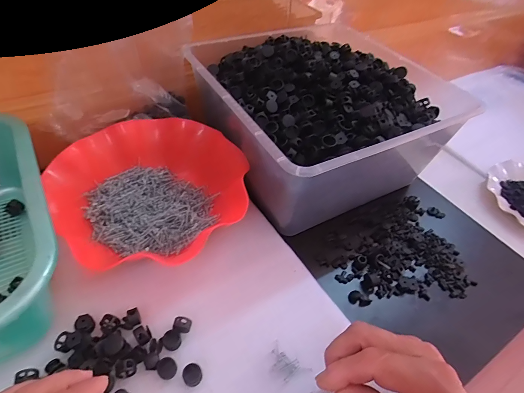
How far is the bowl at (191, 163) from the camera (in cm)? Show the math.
Edge pixels: (44, 193), (247, 193)
Actual size ≈ 24.9 cm
Size in the image = 247 − 44 = 203 px
Focal length ≈ 320 px
Distance = focal length × actual size ÷ size in the image = 320 × 24.9 ÷ 203 = 39.3 cm
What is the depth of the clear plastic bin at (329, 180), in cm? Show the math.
Edge pixels: (251, 197), (478, 98)
Actual size ≈ 36.0 cm
Size in the image = √((478 − 251)² + (197 − 98)²) = 248 px
Distance = focal length × actual size ÷ size in the image = 320 × 36.0 ÷ 248 = 46.5 cm
